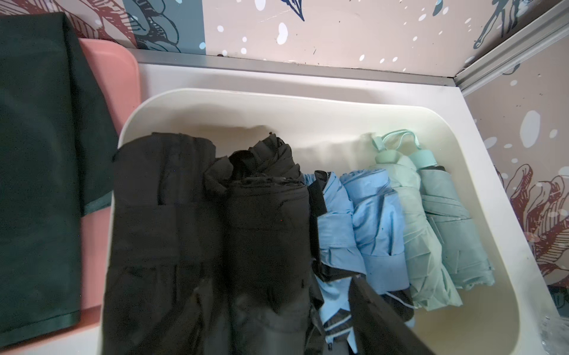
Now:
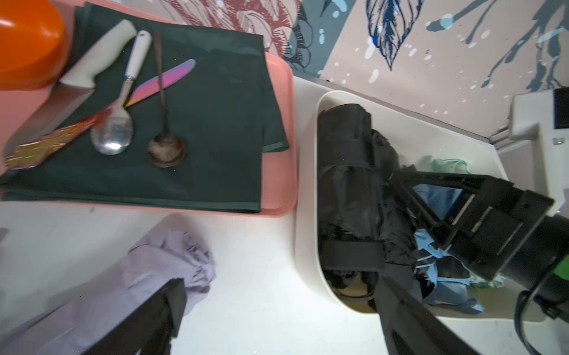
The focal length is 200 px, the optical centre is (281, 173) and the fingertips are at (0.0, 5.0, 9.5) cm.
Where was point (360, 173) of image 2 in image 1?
[161, 275]
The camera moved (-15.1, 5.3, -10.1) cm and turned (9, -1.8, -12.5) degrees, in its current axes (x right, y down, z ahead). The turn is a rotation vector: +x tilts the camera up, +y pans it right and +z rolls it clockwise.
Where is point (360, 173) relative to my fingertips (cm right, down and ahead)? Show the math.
In image 1: (161, 275)
Lens distortion: small
With the camera's turn undone = (161, 275) rotated by (-9, 1.8, 12.5) degrees = (136, 284)
Parallax in x = 136 - 360 = -224 px
Pixels from centre = 136 - 281 = -145 px
Depth = (focal length · move right - pixels from centre · move ahead) / parallax = (200 · (-15.1) - (-145) · (-10.1)) / (-224) = (-3020 - 1464.5) / (-224) = -4484.5 / (-224) = 20.0 cm
Right of the camera = (x - centre x) · depth / focal length = (360 - 281) · 20.0 / 200 = 7.9 cm
Down from the camera = (y - centre y) · depth / focal length = (173 - 173) · 20.0 / 200 = 0.0 cm
From the fingertips = (right, down, depth) - fingertips = (7.9, 0.0, 20.0) - (0.0, 5.0, 9.5) = (7.9, -5.0, 10.5) cm
Would closing now pinch that exact spot? no
